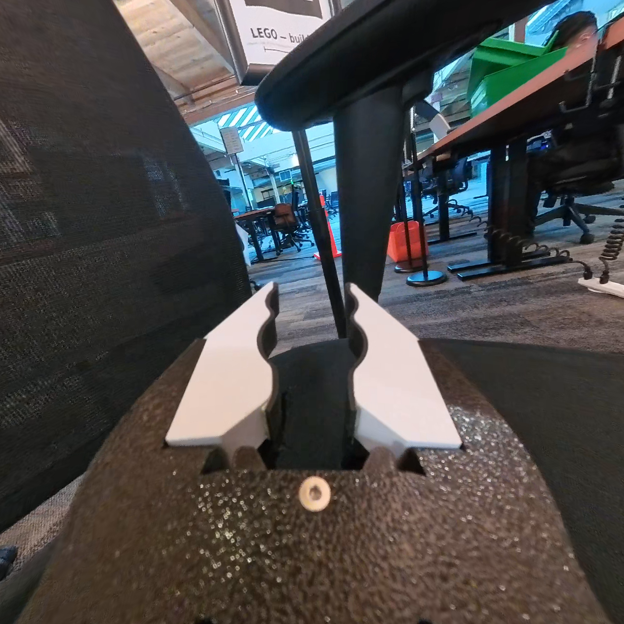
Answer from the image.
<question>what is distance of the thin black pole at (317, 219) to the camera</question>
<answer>517 millimetres.</answer>
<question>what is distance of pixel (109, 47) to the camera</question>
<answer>189 millimetres.</answer>
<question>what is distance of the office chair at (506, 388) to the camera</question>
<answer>165 millimetres.</answer>
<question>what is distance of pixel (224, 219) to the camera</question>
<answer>259 millimetres.</answer>
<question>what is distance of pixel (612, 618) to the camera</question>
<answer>78 millimetres.</answer>
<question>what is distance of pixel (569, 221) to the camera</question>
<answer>1837 millimetres.</answer>
